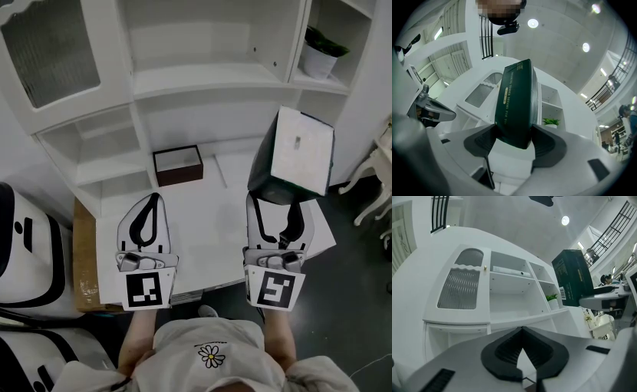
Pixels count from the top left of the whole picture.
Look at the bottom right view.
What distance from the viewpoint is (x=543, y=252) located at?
4000 mm

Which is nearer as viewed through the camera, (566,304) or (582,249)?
(566,304)

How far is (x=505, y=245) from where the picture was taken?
1.486m

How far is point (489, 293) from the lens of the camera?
648mm

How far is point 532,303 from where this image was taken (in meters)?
0.647

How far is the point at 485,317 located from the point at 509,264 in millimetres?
641

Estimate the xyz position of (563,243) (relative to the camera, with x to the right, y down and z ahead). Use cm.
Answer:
(297.8, -310.4, 333.4)

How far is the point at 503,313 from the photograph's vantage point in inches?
23.58

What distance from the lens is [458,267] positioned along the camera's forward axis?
14.54 inches

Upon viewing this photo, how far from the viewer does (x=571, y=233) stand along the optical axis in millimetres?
2751

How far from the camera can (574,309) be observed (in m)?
1.124

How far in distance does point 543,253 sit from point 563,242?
4.838 ft

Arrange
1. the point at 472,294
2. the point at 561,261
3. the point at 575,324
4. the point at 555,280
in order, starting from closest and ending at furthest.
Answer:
the point at 561,261
the point at 472,294
the point at 575,324
the point at 555,280

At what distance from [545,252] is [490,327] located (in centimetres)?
509.7

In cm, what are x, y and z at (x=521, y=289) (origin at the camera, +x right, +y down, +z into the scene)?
(7.2, -4.4, 70.2)

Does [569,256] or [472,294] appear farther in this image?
[472,294]

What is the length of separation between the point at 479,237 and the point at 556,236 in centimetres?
423.4
